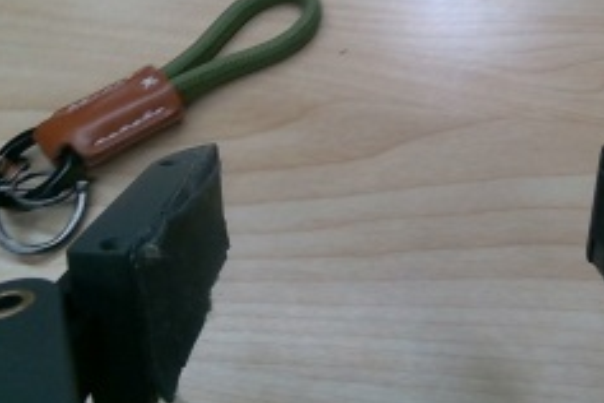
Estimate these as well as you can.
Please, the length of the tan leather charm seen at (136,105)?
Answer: Maybe 0.038 m.
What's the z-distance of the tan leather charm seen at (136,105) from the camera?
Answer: Depth: 0.162 m.
